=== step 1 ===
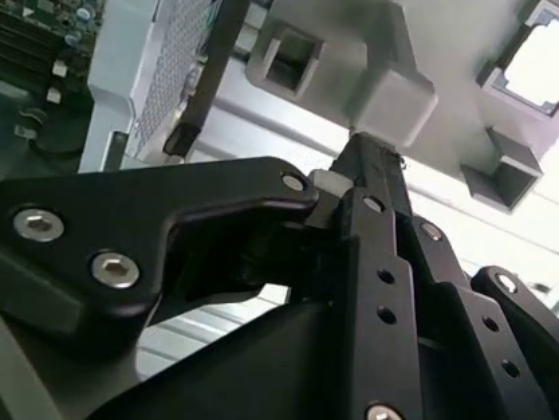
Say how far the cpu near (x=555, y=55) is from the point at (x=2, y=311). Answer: ~33.5cm
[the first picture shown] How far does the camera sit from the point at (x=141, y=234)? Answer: It's about 8.1cm away.
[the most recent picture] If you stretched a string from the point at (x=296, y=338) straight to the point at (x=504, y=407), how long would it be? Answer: 3.1cm or so.
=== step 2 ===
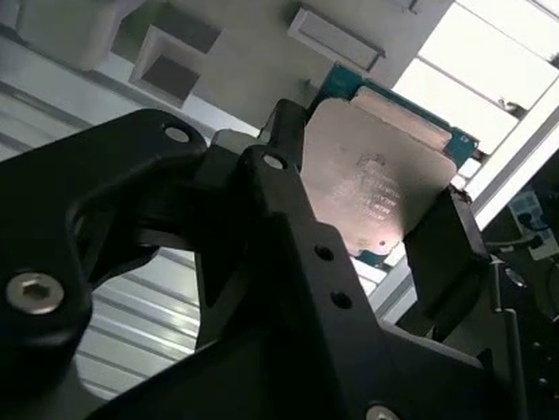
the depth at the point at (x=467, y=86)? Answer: I'd say 32.8cm.
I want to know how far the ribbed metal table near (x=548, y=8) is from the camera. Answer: Somewhere near 29.6cm.
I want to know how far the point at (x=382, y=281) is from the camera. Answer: Estimated at 43.2cm.
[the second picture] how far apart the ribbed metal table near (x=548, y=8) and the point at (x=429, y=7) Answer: That's roughly 7.3cm.
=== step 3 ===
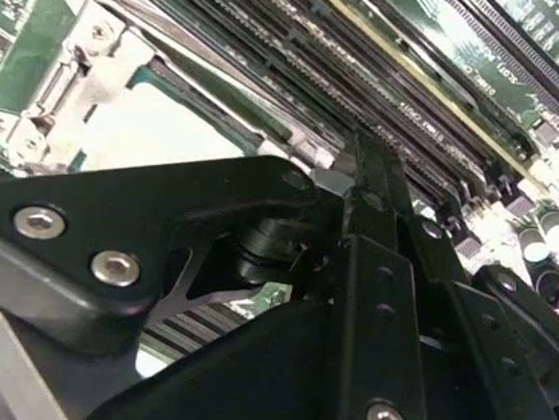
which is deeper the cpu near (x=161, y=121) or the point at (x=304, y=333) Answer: The farther one is the cpu near (x=161, y=121).
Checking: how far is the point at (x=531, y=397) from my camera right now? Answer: Approximately 7.6cm.
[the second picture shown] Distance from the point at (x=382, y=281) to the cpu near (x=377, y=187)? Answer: Around 30.1cm, point to point.
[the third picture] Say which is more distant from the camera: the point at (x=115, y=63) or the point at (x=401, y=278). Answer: The point at (x=115, y=63) is further.
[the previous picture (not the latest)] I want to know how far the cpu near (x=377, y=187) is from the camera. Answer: About 14.4cm from the camera.
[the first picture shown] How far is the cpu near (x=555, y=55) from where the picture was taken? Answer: That's 31.1cm.
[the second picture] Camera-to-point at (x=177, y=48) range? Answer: The depth is 32.8cm.
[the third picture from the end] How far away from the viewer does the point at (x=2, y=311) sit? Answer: Depth: 7.3cm.
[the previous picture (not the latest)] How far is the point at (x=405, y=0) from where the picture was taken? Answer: It's about 28.6cm away.
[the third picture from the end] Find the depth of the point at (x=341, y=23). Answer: Somewhere near 33.4cm.
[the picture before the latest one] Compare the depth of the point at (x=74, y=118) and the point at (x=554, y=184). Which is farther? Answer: The more distant is the point at (x=554, y=184).
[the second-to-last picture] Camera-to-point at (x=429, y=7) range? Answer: Approximately 29.5cm.
